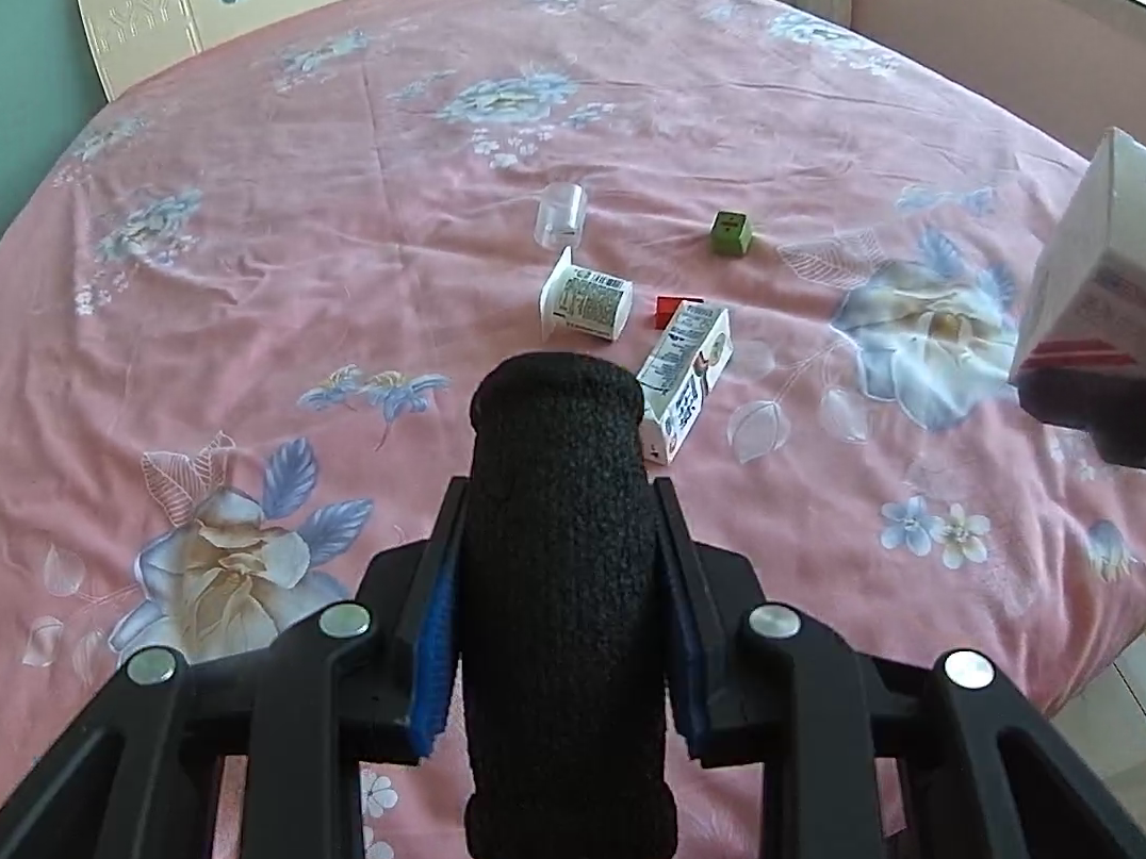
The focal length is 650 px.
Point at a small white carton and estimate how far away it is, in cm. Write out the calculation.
Location: (686, 394)
Edge pixels: (644, 361), (707, 396)
Size in the image = sqrt((707 - 644)**2 + (396 - 361)**2) = 72 px
Real size ~ 5.4 cm
Distance = focal length * real size / size in the image = 650 * 5.4 / 72 = 48.8 cm
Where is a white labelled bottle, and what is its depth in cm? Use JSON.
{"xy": [585, 296], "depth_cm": 51.7}
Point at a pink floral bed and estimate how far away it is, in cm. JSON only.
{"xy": [239, 269], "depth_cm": 70.5}
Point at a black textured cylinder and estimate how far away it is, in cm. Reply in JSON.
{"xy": [565, 610], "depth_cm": 8.5}
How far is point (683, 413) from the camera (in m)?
0.450
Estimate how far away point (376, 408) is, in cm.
50.6
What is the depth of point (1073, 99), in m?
1.136
